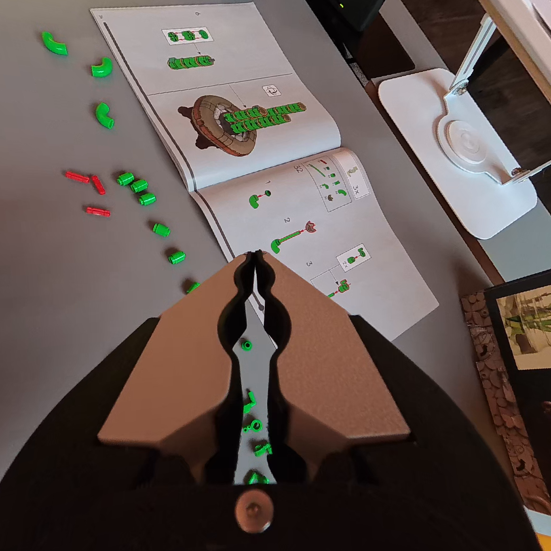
Tell me the distance from the viewpoint to pixel [224, 313]. (in centimetres) Roughly is fine. Tell me briefly. The camera sees pixel [224, 313] at a depth of 10 cm.
Ranking pixel [283, 249] and pixel [17, 315] by distance from the camera, which comes out farther? Tell me briefly. For pixel [283, 249] versus pixel [17, 315], the deeper object is pixel [283, 249].
How much distance separates the camera from pixel [245, 469]? (in centimetres) Roughly is fine. Tell me briefly. Pixel [245, 469] appears at a camera distance of 22 cm.
